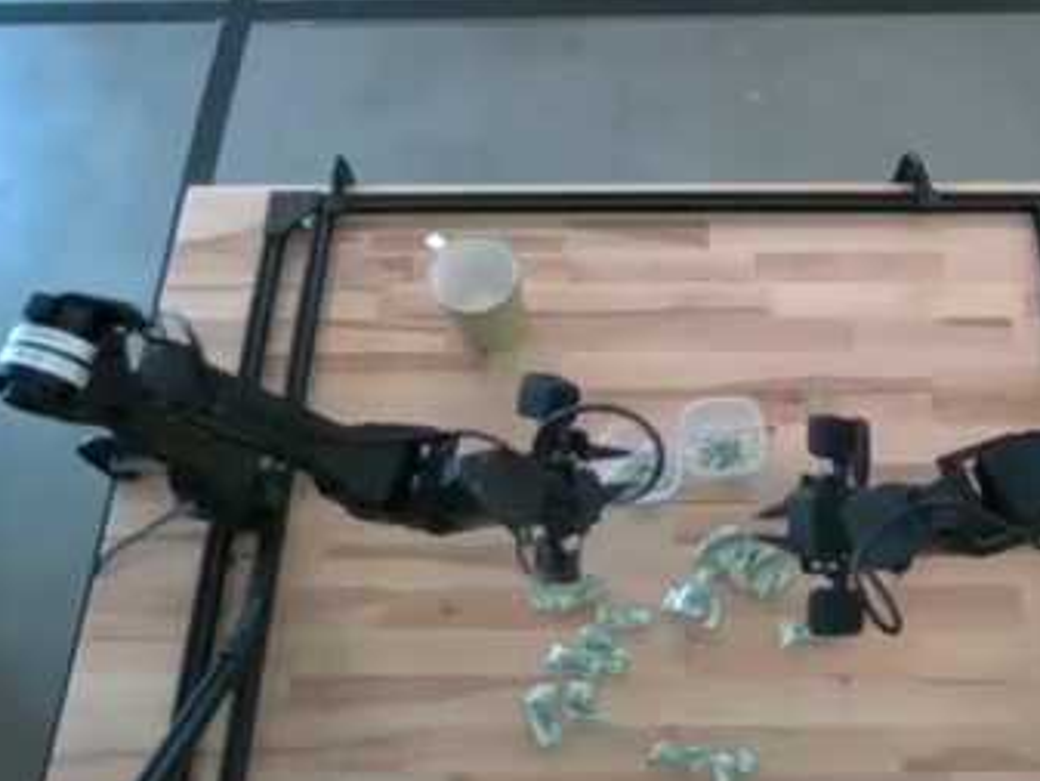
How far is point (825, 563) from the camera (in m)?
0.779
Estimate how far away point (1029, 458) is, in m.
0.743
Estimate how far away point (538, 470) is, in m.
0.841
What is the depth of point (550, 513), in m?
0.837
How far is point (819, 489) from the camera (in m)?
0.793
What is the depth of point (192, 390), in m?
0.699
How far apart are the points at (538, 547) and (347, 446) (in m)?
0.216
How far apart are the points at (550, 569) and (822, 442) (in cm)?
27.0
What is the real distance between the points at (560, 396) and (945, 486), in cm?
33.3
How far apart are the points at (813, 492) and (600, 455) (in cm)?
22.0
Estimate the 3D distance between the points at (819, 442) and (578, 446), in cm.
21.6
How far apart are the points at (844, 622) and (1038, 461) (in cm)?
21.0
